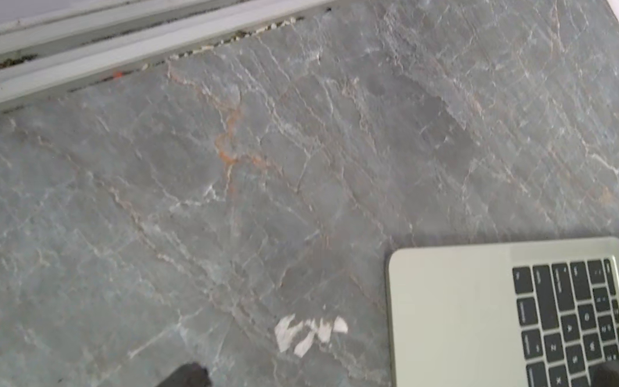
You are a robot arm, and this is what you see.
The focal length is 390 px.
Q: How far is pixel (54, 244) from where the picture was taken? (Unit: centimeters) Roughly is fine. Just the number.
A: 20
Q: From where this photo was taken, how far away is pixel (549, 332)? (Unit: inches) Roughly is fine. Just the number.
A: 10
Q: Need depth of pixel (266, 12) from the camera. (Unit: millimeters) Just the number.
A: 255
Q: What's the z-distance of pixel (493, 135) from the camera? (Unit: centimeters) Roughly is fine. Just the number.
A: 28
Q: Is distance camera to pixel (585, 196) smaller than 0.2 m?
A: no
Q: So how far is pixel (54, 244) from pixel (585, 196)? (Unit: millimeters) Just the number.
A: 348
